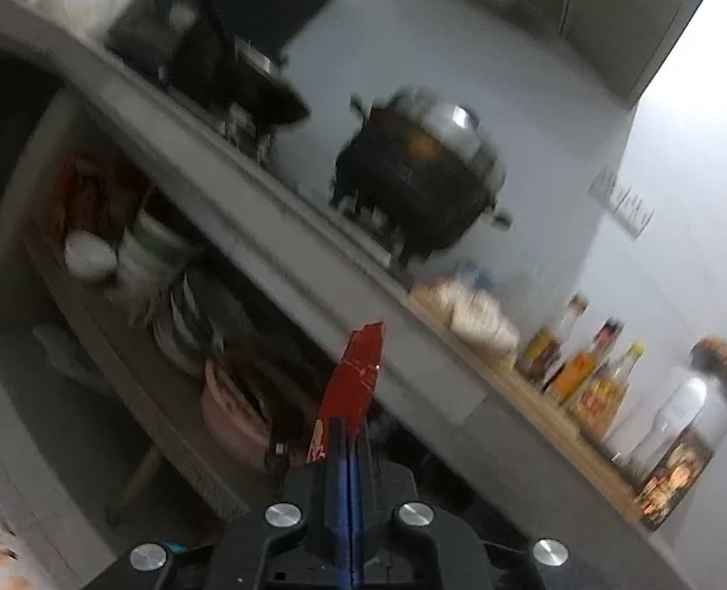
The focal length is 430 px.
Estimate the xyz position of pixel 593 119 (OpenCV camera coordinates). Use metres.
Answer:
(0.605, -0.468, 0.939)

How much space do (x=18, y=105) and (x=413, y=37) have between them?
4.008 ft

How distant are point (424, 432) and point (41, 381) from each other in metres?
0.960

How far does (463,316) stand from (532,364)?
1.557 feet

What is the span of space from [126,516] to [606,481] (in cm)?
90.5

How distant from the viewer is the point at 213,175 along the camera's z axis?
0.515 m

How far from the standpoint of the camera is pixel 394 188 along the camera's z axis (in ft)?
2.136

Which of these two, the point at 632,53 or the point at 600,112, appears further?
the point at 600,112

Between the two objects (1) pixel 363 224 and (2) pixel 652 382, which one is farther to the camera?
(2) pixel 652 382

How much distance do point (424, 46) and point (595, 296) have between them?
79.7 cm

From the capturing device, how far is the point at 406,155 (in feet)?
2.071

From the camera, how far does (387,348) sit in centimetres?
45.5

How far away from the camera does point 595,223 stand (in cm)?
92.2

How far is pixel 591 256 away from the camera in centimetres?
91.6

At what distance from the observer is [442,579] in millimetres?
58

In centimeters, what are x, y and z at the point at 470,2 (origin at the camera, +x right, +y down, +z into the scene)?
(32.6, -87.5, 102.9)

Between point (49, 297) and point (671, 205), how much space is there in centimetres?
166.2

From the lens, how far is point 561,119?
37.71 inches

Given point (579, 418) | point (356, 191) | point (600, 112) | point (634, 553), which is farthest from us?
point (600, 112)

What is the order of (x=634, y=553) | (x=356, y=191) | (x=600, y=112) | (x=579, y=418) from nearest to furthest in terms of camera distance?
1. (x=634, y=553)
2. (x=356, y=191)
3. (x=579, y=418)
4. (x=600, y=112)

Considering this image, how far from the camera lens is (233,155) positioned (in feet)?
1.694

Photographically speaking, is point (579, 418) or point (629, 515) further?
point (579, 418)

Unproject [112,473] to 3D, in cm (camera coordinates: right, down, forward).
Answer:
(-57.7, 40.4, 79.9)
